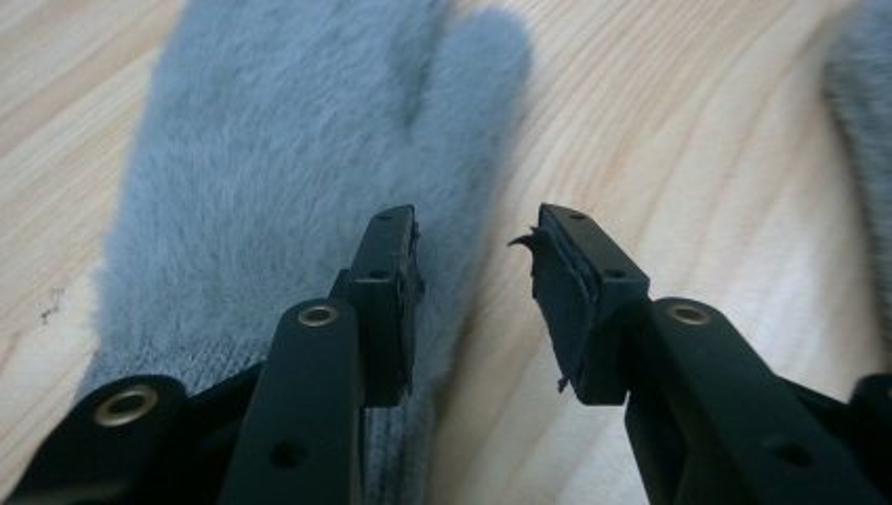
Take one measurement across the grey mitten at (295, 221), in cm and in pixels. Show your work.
Actual size ≈ 10.8 cm
Edge pixels: (125, 180), (475, 266)
Apparent size = sqrt((475 - 125)^2 + (266 - 180)^2) = 360 px
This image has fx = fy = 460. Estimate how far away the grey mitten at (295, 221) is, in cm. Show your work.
Depth = focal length * actual size / apparent size = 460 * 10.8 / 360 = 13.8 cm
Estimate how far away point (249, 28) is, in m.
0.15
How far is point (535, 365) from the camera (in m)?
0.12
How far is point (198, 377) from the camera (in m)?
0.11
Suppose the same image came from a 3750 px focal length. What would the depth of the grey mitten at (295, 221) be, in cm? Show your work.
Depth = focal length * actual size / apparent size = 3750 * 10.8 / 360 = 112.5 cm
